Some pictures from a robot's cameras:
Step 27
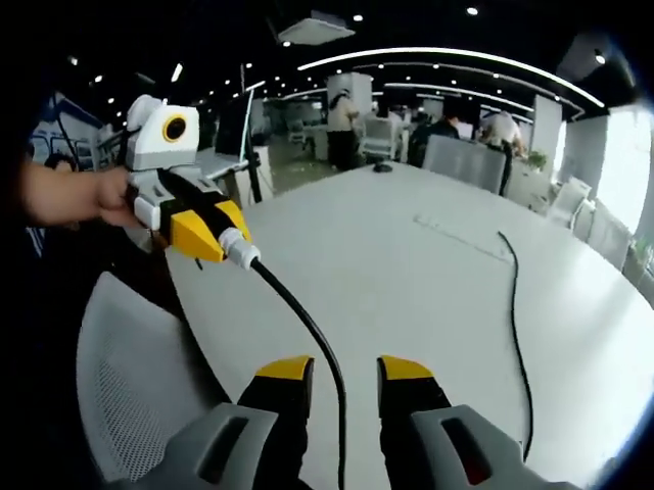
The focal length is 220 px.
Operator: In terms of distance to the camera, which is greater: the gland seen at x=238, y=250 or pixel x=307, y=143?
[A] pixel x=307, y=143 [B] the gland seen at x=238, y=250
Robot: A
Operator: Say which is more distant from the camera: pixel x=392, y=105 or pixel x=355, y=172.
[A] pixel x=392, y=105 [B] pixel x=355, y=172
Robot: A
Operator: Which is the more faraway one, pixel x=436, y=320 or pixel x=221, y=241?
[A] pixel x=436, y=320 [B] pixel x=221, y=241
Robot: A
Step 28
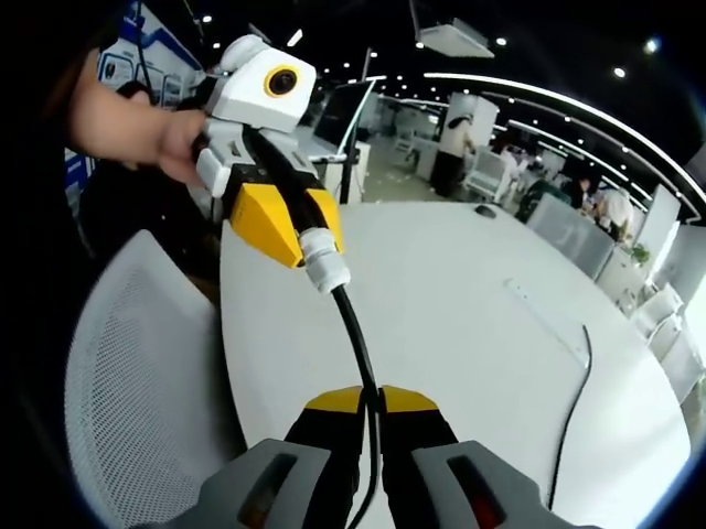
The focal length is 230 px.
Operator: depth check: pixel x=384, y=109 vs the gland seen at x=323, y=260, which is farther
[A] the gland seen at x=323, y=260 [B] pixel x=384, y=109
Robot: B
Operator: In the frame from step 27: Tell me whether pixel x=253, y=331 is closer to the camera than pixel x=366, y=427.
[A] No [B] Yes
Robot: A
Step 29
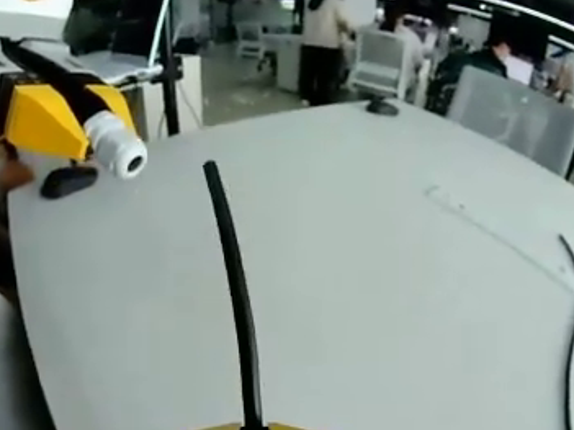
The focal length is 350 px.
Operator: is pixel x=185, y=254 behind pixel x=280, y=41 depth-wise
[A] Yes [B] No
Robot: B
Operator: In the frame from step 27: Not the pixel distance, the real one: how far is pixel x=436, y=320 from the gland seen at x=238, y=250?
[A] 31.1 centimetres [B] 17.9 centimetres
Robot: A
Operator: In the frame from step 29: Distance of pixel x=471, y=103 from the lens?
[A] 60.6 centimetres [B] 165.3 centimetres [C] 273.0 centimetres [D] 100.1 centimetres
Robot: D
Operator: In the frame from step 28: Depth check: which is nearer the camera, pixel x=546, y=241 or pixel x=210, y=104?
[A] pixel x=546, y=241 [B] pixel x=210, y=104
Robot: B
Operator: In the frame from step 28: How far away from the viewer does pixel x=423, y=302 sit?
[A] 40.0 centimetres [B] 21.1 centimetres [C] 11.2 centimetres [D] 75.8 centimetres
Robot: A
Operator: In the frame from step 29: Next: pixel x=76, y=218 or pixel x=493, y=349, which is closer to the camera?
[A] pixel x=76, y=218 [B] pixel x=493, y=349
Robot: B
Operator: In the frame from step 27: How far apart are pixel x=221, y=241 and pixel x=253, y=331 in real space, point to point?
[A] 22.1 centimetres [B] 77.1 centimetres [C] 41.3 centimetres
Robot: A
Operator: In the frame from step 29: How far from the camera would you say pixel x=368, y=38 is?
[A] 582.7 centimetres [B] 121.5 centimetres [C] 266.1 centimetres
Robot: C
